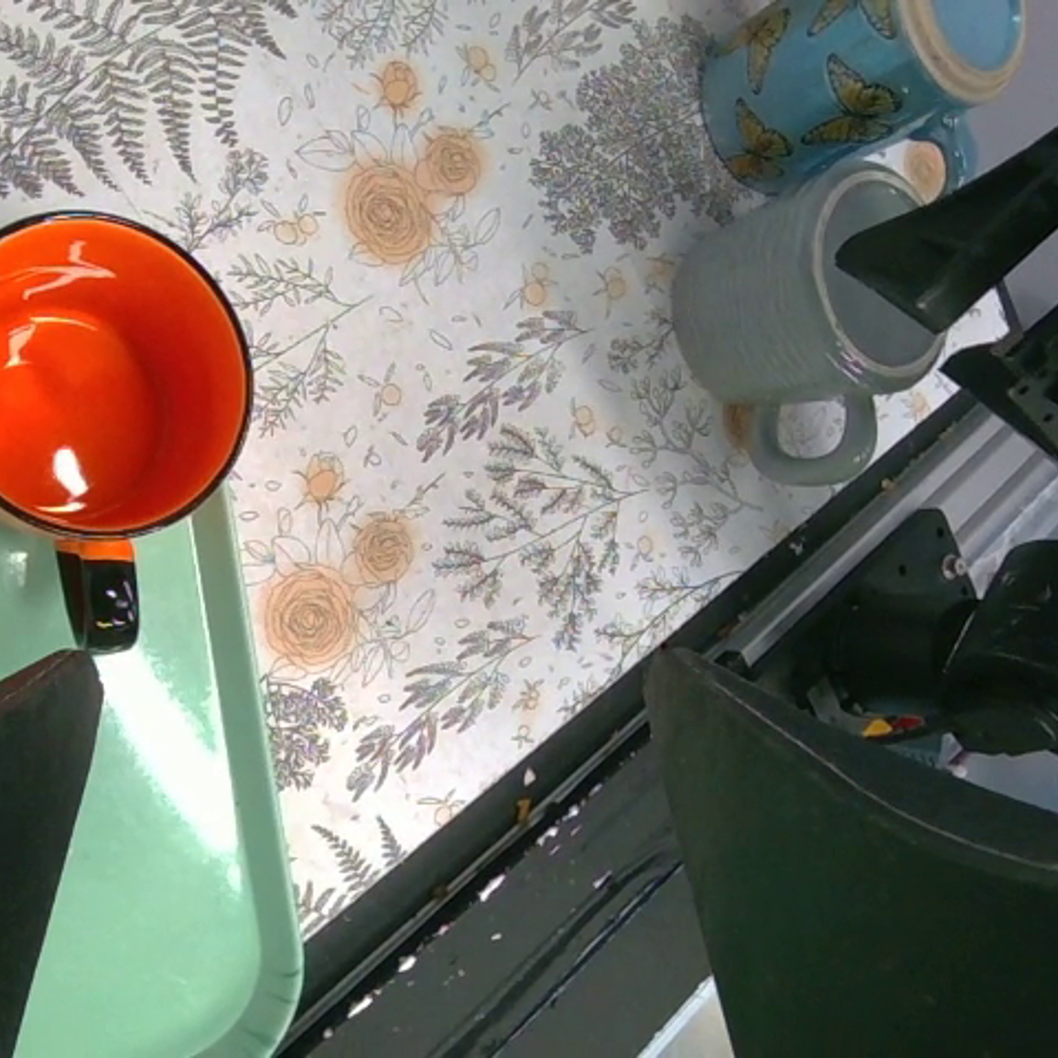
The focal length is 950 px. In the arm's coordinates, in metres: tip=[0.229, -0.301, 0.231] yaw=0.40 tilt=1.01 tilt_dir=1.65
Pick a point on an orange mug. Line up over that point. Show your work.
Orange mug: pixel (87, 369)
Going straight down, the gripper lands at: (111, 623)
Error right in the image ≈ -0.012 m
Error up in the image ≈ 0.089 m
Image right, in the arm's axes = (cos(yaw), sin(yaw)) = (cos(0.40), sin(0.40)) = (0.921, 0.389)
Image up, in the arm's axes = (-sin(yaw), cos(yaw)) = (-0.389, 0.921)
Move = error right × image right + error up × image up = -0.012 × (0.921, 0.389) + 0.089 × (-0.389, 0.921) = (-0.046, 0.077) m
New position = tip + move = (0.229, -0.301) + (-0.046, 0.077) = (0.183, -0.224) m
Length of the move = √((-0.046)² + 0.077²) = 0.090 m
Lined up before the move (within 0.02 m)? 0.090 ≥ 0.02, so no
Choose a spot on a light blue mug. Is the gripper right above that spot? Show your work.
Light blue mug: pixel (838, 76)
Going straight down, the gripper lands at: (111, 623)
Error right in the image ≈ 0.290 m
Error up in the image ≈ 0.239 m
Image right, in the arm's axes = (cos(yaw), sin(yaw)) = (cos(0.40), sin(0.40)) = (0.921, 0.389)
Image up, in the arm's axes = (-sin(yaw), cos(yaw)) = (-0.389, 0.921)
Move = error right × image right + error up × image up = 0.290 × (0.921, 0.389) + 0.239 × (-0.389, 0.921) = (0.174, 0.333) m
New position = tip + move = (0.229, -0.301) + (0.174, 0.333) = (0.403, 0.032) m
Length of the move = √(0.174² + 0.333²) = 0.376 m
Lined up (within 0.02 m)? 0.376 ≥ 0.02, so no
